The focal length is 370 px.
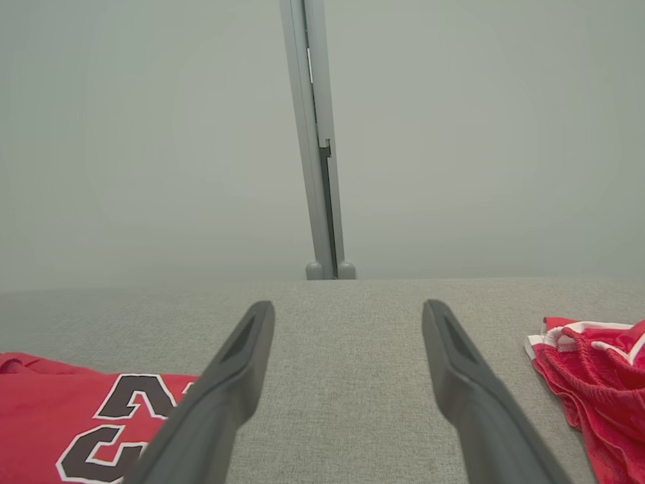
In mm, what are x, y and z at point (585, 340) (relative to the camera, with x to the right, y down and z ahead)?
(215, 80, 281)

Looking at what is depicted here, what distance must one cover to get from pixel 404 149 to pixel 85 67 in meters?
0.648

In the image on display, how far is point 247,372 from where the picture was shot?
0.263 feet

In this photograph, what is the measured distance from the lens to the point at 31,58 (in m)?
0.775

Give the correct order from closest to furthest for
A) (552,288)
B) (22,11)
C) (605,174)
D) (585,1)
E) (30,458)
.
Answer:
(30,458) → (552,288) → (585,1) → (605,174) → (22,11)

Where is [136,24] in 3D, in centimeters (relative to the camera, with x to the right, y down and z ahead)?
(-34.3, -39.9, 72.2)

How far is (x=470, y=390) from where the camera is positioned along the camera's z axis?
7.2cm

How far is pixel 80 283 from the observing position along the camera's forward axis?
0.977 m

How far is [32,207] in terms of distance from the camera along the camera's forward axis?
91.3 centimetres

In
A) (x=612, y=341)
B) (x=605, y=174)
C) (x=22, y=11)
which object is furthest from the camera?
(x=22, y=11)

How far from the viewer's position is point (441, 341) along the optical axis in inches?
3.38

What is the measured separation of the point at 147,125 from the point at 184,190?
14.4 cm

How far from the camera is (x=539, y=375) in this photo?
29.3cm

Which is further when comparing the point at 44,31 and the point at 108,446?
the point at 44,31

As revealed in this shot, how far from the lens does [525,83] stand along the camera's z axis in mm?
640

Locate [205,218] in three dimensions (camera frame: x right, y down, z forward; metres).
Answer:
(-0.264, -0.051, 0.850)

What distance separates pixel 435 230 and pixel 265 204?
1.204 ft

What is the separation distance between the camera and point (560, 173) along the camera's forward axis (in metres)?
0.681

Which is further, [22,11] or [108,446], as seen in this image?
[22,11]

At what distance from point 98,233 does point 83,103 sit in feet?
0.965

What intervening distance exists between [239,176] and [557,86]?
0.618m

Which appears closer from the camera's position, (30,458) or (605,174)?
(30,458)

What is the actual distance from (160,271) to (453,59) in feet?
2.589
